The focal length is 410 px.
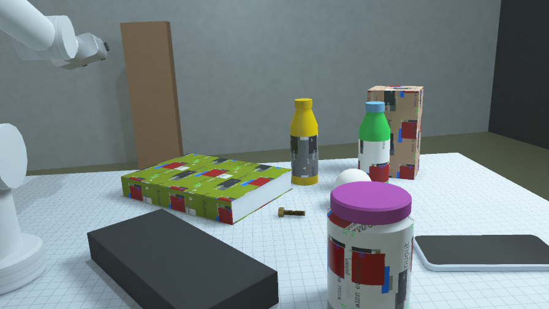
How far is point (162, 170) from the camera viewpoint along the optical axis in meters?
0.715

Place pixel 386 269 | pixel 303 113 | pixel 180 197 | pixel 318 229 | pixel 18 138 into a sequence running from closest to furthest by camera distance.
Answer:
pixel 386 269 → pixel 18 138 → pixel 318 229 → pixel 180 197 → pixel 303 113

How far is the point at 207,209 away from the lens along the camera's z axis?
594mm

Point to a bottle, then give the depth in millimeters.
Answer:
[304,144], 698 millimeters

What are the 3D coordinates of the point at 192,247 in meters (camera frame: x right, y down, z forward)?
(-0.087, 0.100, 0.441)

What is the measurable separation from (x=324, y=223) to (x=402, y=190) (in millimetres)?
212

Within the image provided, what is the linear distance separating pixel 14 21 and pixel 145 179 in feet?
0.927

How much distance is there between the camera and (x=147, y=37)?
2.696 metres

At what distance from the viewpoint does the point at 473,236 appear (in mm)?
496

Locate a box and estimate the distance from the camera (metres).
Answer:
[402,126], 0.707 metres

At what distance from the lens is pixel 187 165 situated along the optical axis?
2.421 feet

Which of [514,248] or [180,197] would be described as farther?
[180,197]

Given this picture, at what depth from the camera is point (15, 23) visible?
534 millimetres

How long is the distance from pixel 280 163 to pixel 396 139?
24.4 centimetres

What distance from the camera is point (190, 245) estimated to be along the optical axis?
446mm

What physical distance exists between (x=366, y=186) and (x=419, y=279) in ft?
0.420

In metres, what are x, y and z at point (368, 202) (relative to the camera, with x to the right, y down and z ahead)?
(0.079, 0.040, 0.346)

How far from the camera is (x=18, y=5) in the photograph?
51.7 centimetres

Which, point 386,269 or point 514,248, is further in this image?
point 514,248

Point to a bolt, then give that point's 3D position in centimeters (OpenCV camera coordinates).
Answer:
[290,212], at (2.2, 8.3, 59.0)
